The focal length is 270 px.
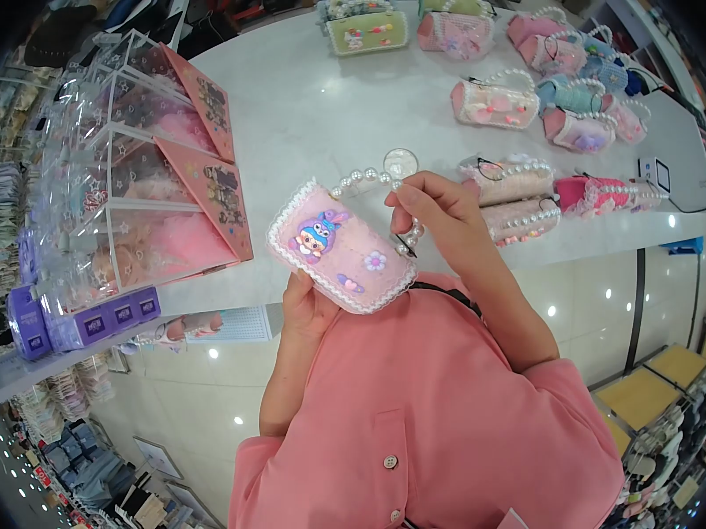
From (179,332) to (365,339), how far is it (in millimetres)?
679

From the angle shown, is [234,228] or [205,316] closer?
[234,228]

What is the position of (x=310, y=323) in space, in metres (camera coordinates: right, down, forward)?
(-0.056, 0.078, 0.349)

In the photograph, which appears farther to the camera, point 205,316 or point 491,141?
point 205,316

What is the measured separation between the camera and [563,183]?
393mm

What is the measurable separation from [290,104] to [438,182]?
40.9cm

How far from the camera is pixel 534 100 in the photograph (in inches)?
13.23

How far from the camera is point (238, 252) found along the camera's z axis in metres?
0.449

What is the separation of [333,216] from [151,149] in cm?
27.6

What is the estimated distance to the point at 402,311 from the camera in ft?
1.053

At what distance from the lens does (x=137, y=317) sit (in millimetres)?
464

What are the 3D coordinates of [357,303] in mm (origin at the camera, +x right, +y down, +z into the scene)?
(5, 43, 295)

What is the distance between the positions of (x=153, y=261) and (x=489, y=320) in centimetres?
43.1

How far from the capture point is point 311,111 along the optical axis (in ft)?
1.560

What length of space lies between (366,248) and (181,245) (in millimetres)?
256

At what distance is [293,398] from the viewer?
0.360 meters

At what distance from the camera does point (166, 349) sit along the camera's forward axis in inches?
65.77

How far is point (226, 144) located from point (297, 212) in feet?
1.157

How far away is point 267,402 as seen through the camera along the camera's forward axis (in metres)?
0.372

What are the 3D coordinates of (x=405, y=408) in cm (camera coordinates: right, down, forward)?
(4.5, 12.3, 20.5)
